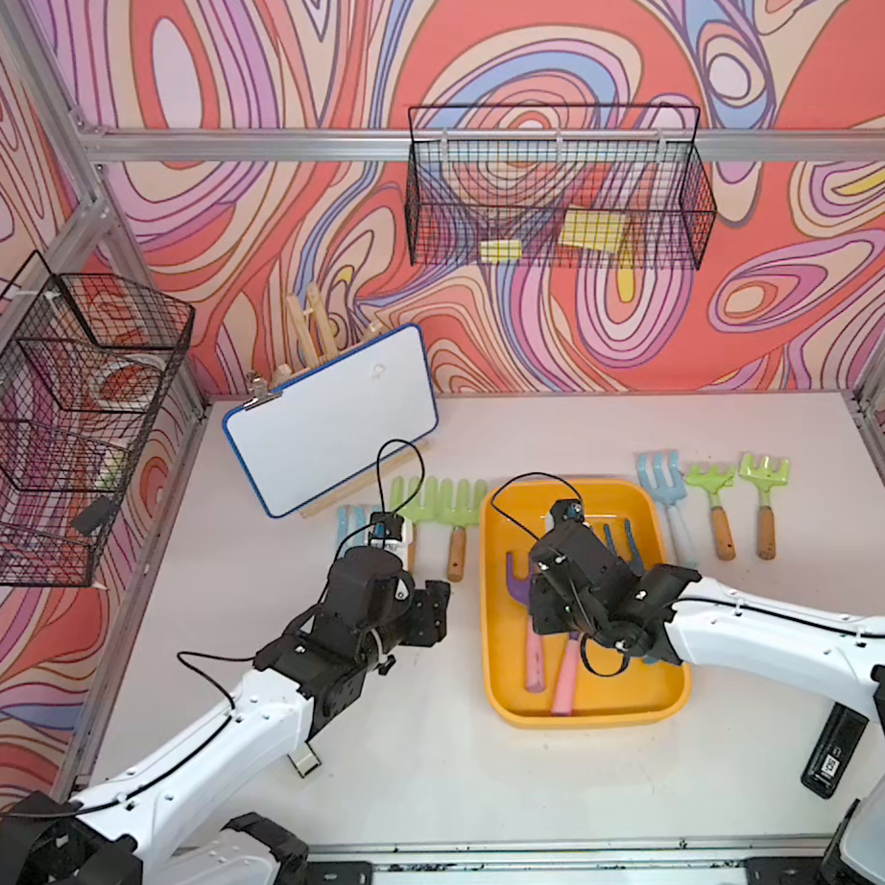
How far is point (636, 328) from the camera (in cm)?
116.8
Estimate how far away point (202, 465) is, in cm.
115.2
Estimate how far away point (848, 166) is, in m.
0.96
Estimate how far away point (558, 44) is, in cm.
85.0
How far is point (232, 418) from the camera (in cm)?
87.9
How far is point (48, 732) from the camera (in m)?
0.86
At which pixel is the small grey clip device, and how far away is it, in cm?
(303, 758), 82.1 cm
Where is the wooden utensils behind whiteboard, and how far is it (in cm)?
(306, 334), 90.7 cm
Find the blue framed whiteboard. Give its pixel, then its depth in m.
(375, 394), 0.923 m
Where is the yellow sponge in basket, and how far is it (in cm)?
(602, 230), 91.4 cm
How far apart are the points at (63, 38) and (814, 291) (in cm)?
107.3
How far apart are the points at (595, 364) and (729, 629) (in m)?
0.72
